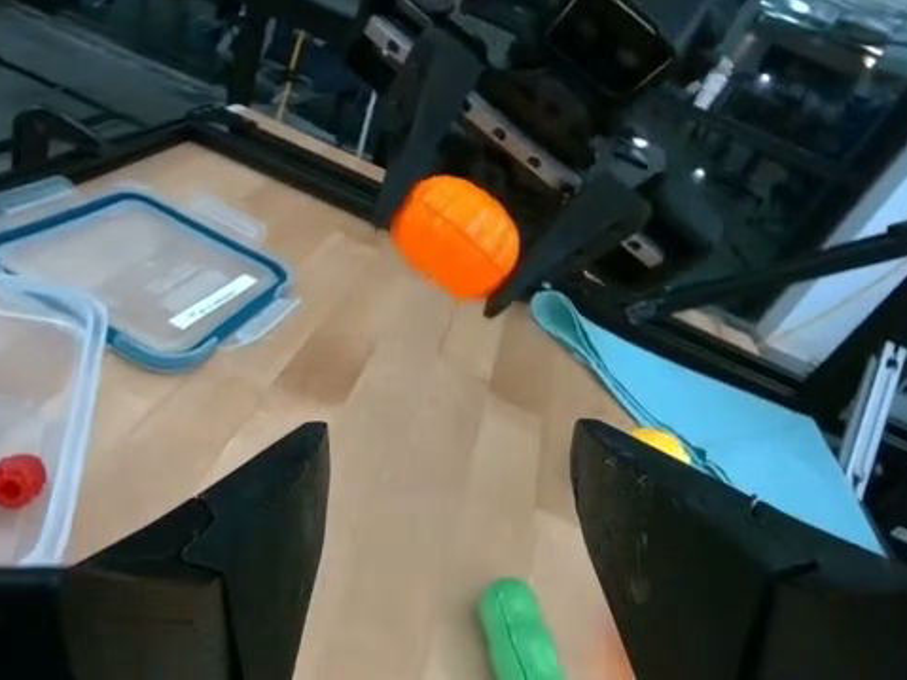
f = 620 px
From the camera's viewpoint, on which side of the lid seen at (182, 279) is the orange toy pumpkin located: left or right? right
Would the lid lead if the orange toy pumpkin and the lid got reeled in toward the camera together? no
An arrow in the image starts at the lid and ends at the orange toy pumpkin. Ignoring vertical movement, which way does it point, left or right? right
